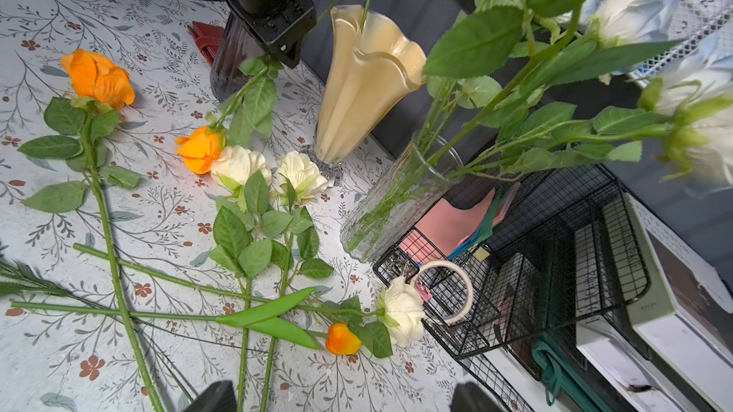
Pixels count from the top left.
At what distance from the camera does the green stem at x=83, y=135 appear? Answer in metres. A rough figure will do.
0.34 metres
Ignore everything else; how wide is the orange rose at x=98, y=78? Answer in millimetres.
52 millimetres
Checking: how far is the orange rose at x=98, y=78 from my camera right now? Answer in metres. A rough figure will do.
0.36 metres
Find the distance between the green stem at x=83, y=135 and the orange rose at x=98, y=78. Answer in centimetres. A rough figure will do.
8 centimetres
